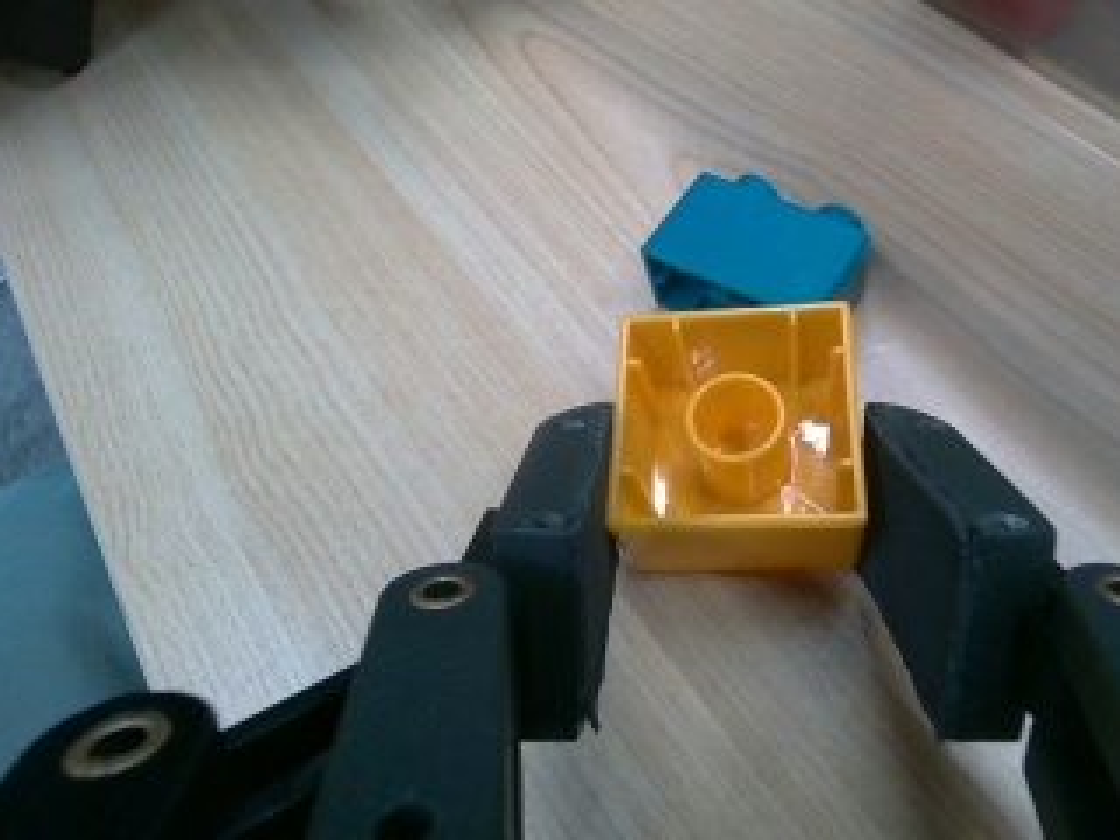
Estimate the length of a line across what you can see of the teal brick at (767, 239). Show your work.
True span ≈ 3.5 cm
Edges: (645, 239), (869, 239)
Span in pixels = 869 - 645 = 224 px
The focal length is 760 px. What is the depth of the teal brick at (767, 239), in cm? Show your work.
Distance = focal length * true span / span in pixels = 760 * 3.5 / 224 = 11.9 cm
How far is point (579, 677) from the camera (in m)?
0.074
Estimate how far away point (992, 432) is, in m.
0.115
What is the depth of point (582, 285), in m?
0.141
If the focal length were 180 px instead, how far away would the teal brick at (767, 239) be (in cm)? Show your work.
Distance = focal length * true span / span in pixels = 180 * 3.5 / 224 = 2.8 cm
